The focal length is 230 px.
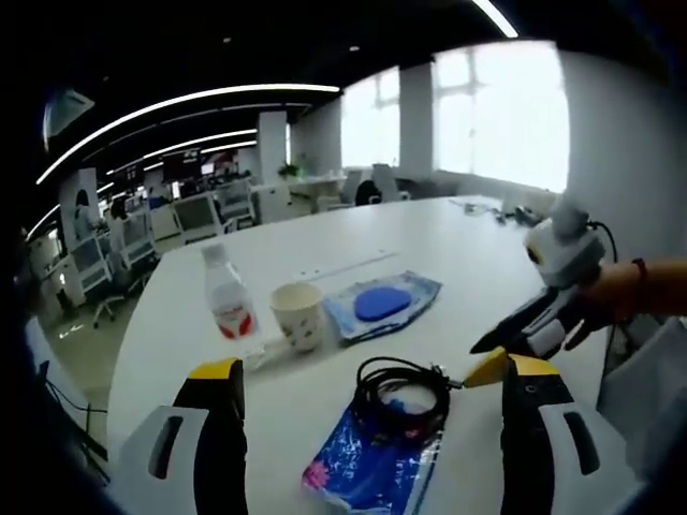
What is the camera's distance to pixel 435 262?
570 millimetres

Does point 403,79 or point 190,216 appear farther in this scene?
point 403,79

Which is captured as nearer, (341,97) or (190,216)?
(190,216)

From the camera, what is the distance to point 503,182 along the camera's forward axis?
2018mm

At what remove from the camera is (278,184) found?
9.661ft

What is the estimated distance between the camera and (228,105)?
10.940 feet

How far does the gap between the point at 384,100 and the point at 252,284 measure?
3.821 metres

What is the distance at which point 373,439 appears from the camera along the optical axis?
0.569ft

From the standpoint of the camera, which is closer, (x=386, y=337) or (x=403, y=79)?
(x=386, y=337)

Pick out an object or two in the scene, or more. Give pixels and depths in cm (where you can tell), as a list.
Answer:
- black cable (399, 390)
- paper cup (298, 314): 26.5 cm
- bottle (229, 291): 21.6 cm
- wet wipes pack (381, 303): 38.9 cm
- blue packet (369, 462)
- white worktop (472, 253): 61.7 cm

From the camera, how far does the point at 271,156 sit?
483.7 centimetres

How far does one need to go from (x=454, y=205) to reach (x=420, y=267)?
93.3 cm

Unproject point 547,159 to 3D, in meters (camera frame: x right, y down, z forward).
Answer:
(1.778, -1.032, 1.525)

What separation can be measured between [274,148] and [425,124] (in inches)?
155.66

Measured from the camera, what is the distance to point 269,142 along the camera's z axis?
472.2 centimetres

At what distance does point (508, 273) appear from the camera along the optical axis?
19.93 inches

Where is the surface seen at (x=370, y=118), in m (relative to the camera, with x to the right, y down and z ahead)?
(0.071, -2.584, 3.445)

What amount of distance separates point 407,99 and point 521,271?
128.15 inches
